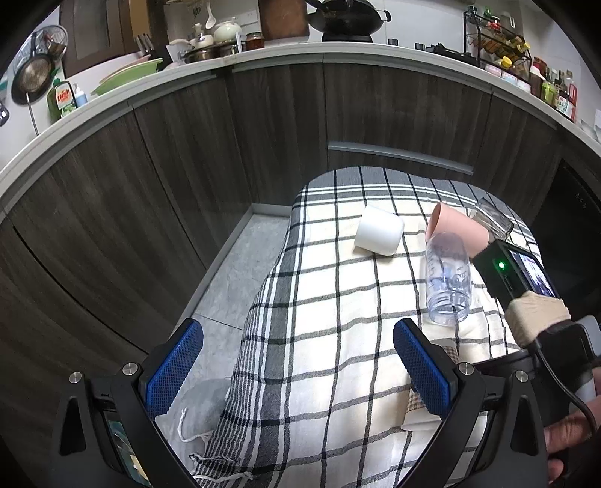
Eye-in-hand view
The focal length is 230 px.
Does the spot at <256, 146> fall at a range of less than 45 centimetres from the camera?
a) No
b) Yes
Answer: a
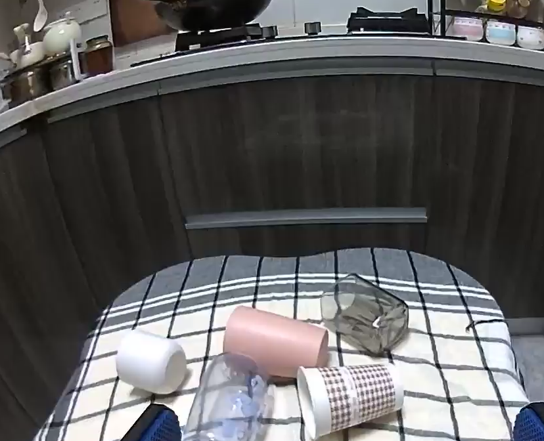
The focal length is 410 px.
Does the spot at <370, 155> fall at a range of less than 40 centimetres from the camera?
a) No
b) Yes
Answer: a
